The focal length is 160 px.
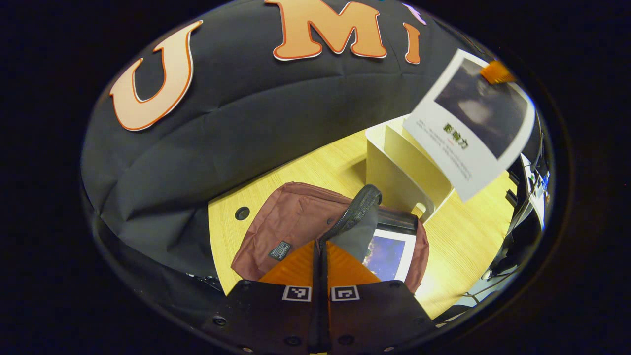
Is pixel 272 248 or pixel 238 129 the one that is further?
pixel 238 129

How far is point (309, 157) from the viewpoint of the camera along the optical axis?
0.58 metres

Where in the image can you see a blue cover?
(387, 257)

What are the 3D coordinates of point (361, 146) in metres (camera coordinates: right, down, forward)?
(0.186, -0.150, 0.586)

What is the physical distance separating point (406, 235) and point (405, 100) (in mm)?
701

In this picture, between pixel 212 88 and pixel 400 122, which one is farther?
pixel 400 122

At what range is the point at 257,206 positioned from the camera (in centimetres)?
46.4

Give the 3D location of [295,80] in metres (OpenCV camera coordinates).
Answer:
(-0.046, -0.271, 0.306)

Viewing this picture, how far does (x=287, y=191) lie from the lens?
0.34 metres

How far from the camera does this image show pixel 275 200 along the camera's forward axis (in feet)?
1.11

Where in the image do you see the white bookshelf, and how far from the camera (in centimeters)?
(399,167), 27.0 centimeters

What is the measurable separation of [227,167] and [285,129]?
0.676 feet

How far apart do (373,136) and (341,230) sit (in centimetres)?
29.6

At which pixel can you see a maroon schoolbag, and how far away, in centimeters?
[291,221], 31.8 centimeters

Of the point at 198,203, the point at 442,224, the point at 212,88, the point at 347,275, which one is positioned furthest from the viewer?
the point at 198,203

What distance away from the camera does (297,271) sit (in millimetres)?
87

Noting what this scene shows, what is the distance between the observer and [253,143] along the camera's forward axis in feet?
1.30

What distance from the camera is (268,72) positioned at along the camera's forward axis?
25.9cm

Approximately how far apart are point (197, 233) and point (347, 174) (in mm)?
622

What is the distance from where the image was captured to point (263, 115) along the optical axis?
34.6 cm
